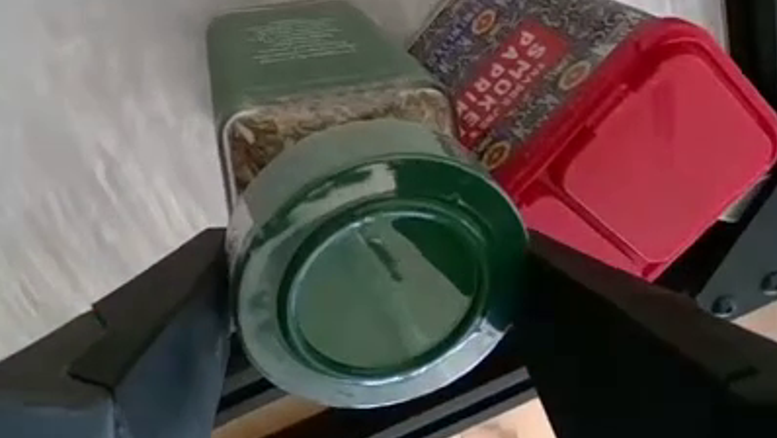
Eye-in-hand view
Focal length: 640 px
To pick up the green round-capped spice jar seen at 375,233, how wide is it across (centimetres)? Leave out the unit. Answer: 4.3
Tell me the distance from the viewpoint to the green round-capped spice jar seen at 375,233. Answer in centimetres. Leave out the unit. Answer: 8.8
